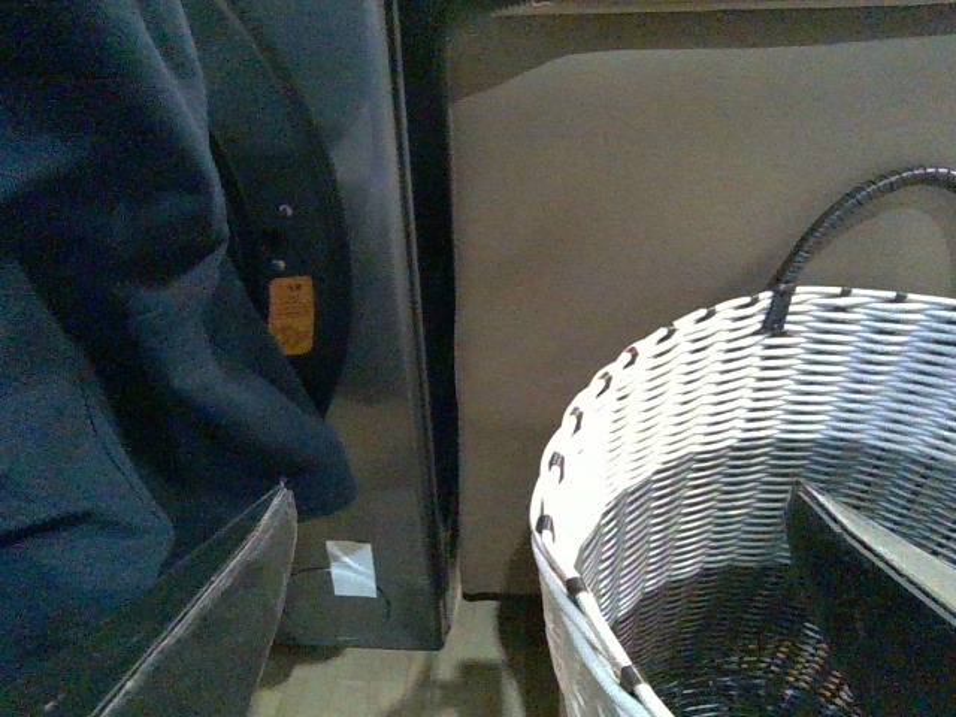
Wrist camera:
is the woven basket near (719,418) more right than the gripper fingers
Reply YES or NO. YES
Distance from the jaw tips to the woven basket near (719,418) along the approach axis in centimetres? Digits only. 25.6
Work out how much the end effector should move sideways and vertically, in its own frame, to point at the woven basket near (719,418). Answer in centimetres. right 15.5 and down 16.4
